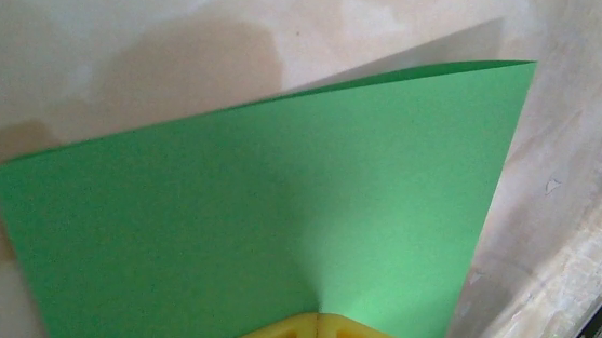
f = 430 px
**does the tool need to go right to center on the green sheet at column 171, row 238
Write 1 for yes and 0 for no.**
0

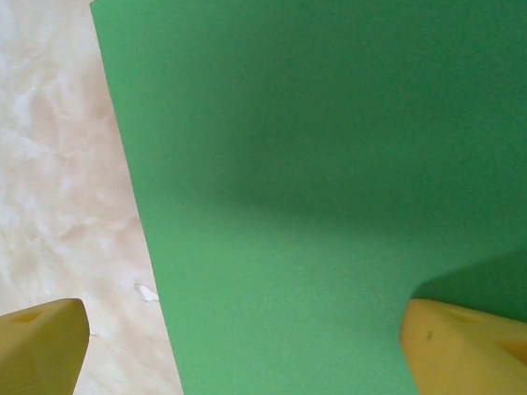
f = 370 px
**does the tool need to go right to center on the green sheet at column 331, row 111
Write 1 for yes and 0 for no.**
1

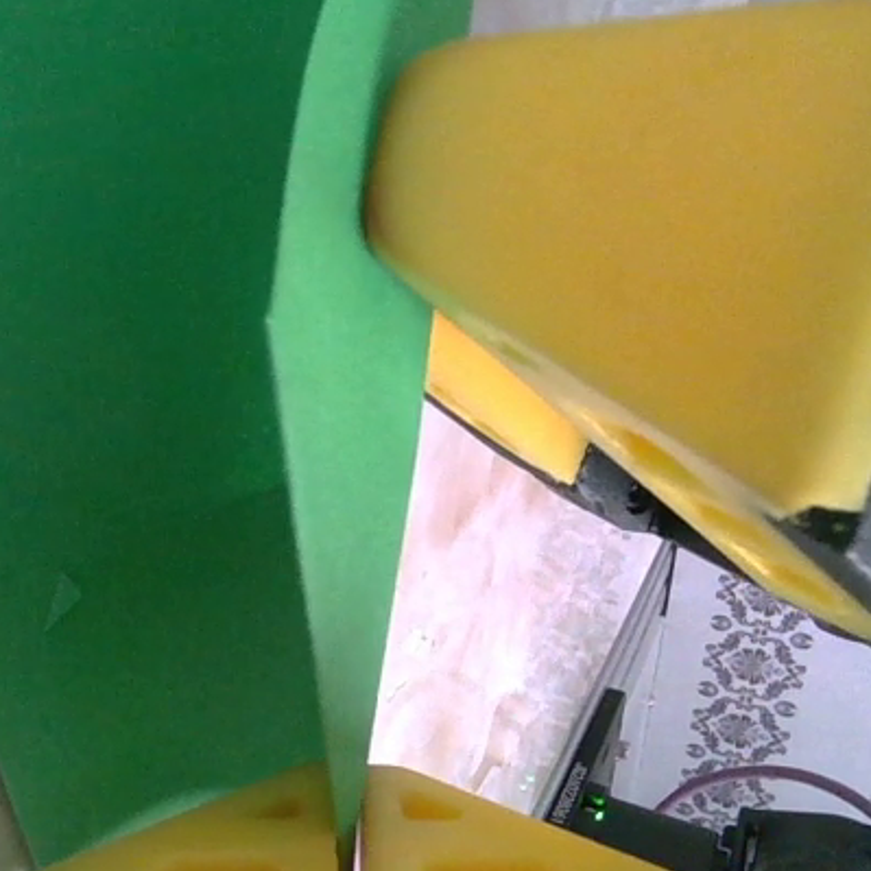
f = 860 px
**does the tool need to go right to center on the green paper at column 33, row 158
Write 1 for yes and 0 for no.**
0

